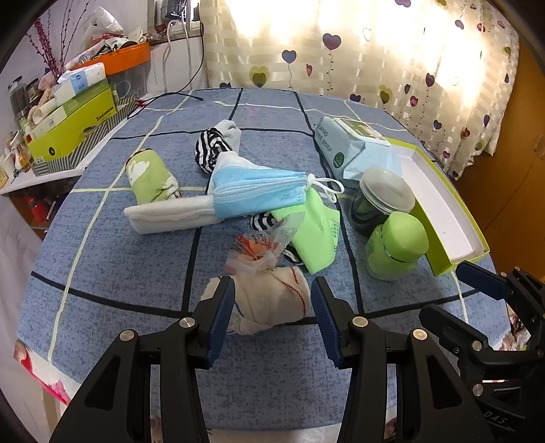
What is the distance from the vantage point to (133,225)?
185 mm

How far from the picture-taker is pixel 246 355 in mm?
145

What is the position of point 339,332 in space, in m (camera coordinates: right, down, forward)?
(0.027, 0.041, 0.072)

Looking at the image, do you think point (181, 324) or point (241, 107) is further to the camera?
point (241, 107)

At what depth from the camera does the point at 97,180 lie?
25.3cm

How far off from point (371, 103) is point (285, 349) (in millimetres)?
842

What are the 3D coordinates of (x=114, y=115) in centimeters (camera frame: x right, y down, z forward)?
(-40.8, -29.5, 37.0)

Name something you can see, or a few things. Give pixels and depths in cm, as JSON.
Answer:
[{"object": "folded white cloth", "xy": [170, 213], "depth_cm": 18.7}, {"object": "blue checked bench", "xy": [102, 272], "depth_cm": 17.0}, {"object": "rolled white cloth", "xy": [272, 299], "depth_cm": 13.8}]

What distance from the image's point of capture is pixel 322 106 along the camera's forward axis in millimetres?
492

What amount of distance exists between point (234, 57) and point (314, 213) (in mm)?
607

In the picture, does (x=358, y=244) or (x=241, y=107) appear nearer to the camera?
(x=358, y=244)

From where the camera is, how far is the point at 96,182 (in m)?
0.250

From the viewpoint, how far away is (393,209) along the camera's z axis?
18.7 cm

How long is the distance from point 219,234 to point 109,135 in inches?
17.20

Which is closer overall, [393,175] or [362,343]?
[362,343]

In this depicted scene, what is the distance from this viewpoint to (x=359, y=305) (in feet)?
0.595

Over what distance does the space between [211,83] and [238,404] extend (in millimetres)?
730

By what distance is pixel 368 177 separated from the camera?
21.0cm
